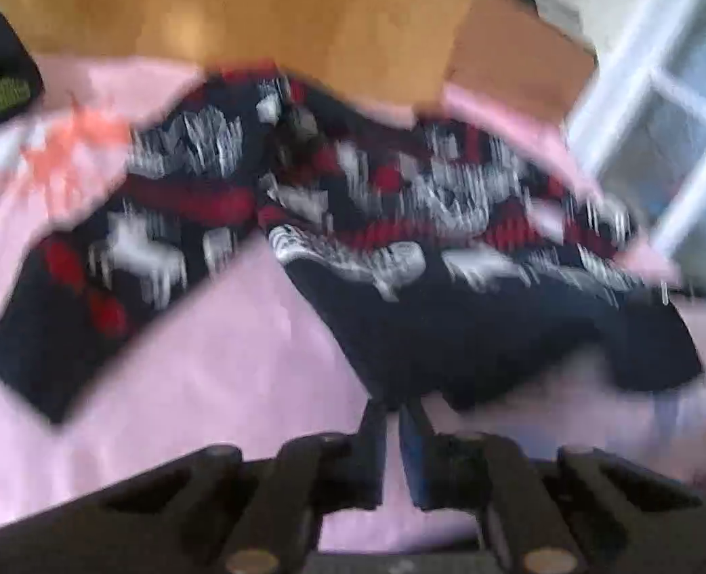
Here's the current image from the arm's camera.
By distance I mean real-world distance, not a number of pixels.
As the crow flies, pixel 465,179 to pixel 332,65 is 28 cm.
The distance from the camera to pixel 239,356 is 27 cm.
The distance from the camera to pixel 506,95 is 80 cm.
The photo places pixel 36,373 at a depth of 20 cm.
